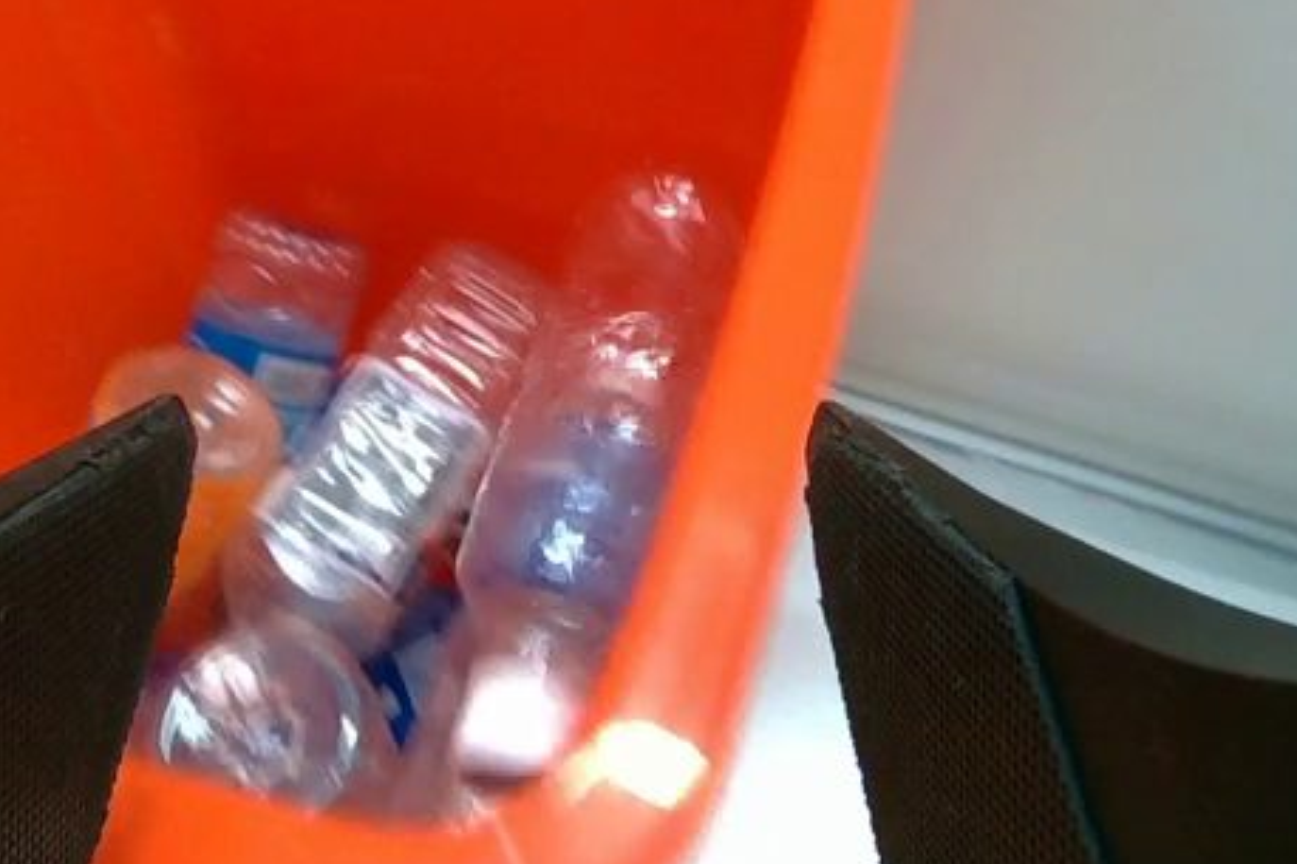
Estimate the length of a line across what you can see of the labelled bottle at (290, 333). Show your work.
Physical size ≈ 6.1 cm
Edges: (196, 306), (343, 349)
Size in pixels = sqrt((343 - 196)^2 + (349 - 306)^2) = 153 px
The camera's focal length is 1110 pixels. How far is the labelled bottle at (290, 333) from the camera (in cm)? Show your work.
Distance from the camera = focal length * physical size / size in pixels = 1110 * 6.1 / 153 = 44.3 cm
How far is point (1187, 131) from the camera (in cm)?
42.6
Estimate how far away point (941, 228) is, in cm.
51.7
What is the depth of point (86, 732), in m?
0.117
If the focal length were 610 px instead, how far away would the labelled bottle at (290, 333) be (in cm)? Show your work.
Distance from the camera = focal length * physical size / size in pixels = 610 * 6.1 / 153 = 24.3 cm
